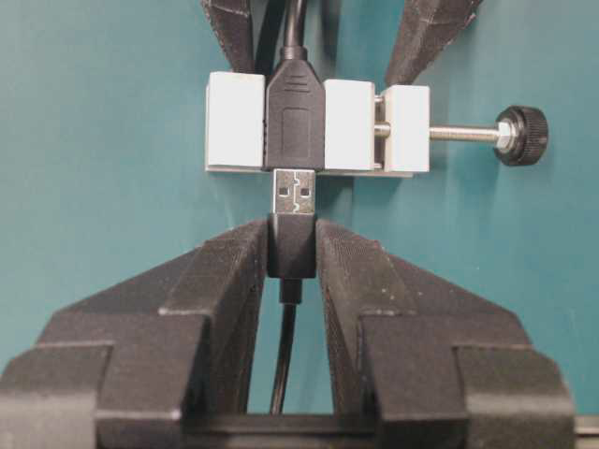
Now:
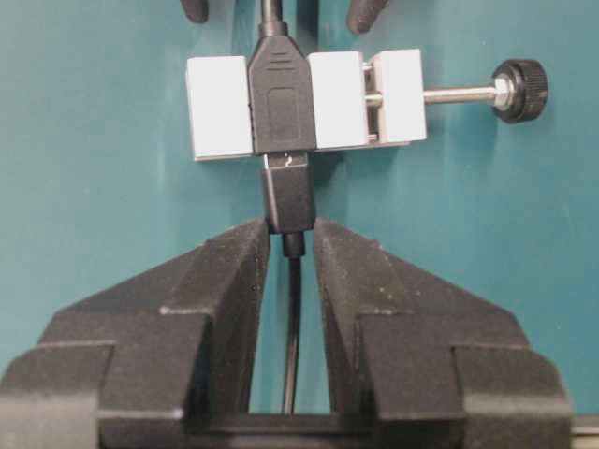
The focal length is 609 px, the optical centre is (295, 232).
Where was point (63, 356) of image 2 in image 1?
on the gripper
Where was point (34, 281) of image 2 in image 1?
hidden
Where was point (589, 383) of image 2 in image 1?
out of view
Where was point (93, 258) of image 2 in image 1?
hidden
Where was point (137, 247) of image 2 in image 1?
hidden
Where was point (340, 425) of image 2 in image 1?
on the gripper
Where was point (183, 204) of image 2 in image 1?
hidden
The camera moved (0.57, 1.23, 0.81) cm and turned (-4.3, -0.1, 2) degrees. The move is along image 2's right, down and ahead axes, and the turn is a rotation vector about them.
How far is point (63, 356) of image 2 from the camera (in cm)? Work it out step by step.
In image 1: it moves with the camera, so can't triangulate
Depth ≈ 7.3 cm
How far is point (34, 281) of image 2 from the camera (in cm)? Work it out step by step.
In image 1: hidden, so can't triangulate
Depth ≈ 16.4 cm
